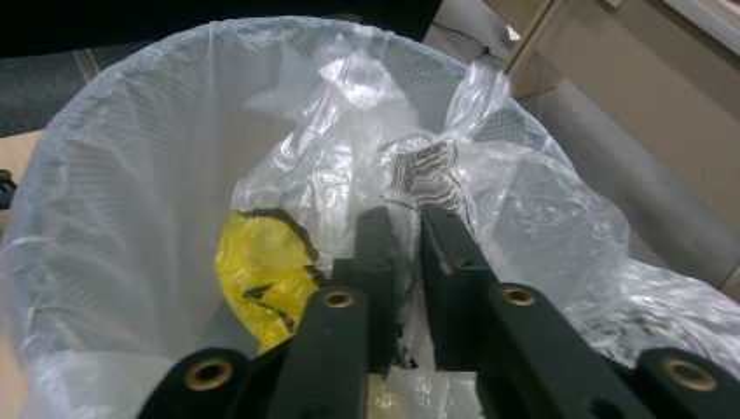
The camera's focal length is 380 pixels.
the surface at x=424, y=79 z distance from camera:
24.3 cm
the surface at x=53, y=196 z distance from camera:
13.4 cm
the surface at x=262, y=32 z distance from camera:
20.9 cm
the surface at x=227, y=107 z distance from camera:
21.7 cm
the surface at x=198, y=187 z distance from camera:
22.1 cm
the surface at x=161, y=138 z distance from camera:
18.9 cm
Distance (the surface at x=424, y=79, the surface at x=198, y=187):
15.4 cm
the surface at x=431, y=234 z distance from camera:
9.3 cm
